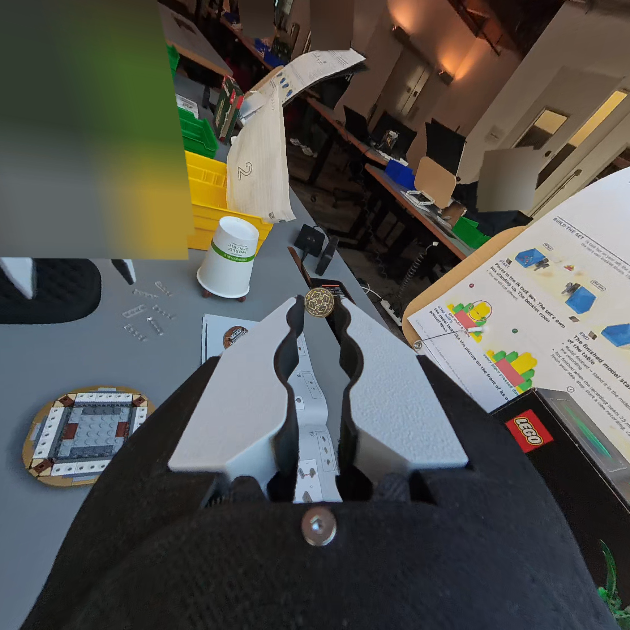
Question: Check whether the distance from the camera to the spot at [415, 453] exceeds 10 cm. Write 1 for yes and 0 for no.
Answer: 0

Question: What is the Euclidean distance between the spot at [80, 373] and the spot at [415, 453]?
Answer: 39.8 cm.

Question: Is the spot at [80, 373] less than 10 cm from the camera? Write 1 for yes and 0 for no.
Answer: 0

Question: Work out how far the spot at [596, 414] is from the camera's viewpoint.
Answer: 30.0 cm.

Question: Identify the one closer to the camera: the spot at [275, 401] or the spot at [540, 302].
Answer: The spot at [275, 401].

